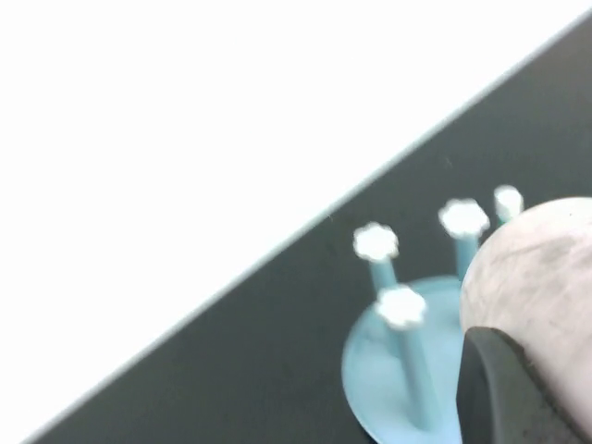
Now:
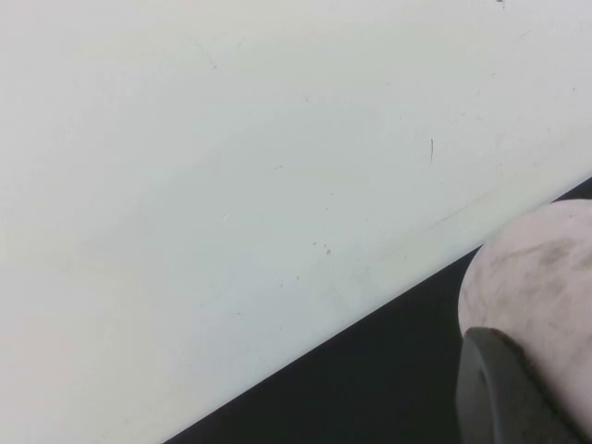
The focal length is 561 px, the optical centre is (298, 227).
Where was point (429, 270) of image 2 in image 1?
[249, 263]
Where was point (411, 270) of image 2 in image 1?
[230, 265]
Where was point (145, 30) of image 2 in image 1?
out of view
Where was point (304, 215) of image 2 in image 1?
[109, 214]
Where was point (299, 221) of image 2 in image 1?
[103, 221]
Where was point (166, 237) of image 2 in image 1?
out of view
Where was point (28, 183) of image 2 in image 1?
out of view
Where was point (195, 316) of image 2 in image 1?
out of view
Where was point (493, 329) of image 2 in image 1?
on the gripper
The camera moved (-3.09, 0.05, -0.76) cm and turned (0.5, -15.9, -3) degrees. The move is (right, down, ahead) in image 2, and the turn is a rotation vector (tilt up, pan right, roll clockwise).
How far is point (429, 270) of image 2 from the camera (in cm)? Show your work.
In image 1: (249, 263)
Lens distortion: small
Without the rotation = (249, 263) rotated by (-0.5, 15.9, 3) degrees = (404, 270)
Shift in x = 404 - 429 = -25 px
Pixels from centre = 404 - 298 = 106 px
Depth = (focal length · move right - pixels from centre · move ahead) / shift = (561 · (-3.09) - 106 · (-0.76)) / (-25) = (-1733.49 - (-80.56)) / (-25) = -1652.93 / (-25) = 66.1 cm
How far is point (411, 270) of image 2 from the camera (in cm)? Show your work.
In image 1: (230, 265)
Lens distortion: small
Without the rotation = (230, 265) rotated by (-0.5, 15.9, 3) degrees = (385, 271)
Shift in x = 385 - 411 = -26 px
Pixels from centre = 385 - 298 = 87 px
Depth = (focal length · move right - pixels from centre · move ahead) / shift = (561 · (-3.09) - 87 · (-0.76)) / (-26) = (-1733.49 - (-66.12)) / (-26) = -1667.37 / (-26) = 64.1 cm
